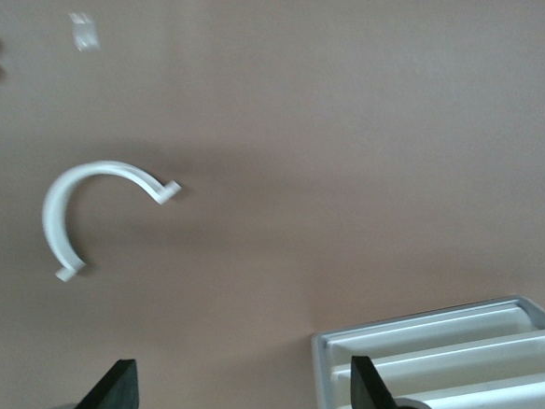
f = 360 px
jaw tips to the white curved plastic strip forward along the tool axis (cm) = 27.9
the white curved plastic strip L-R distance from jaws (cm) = 24.1 left
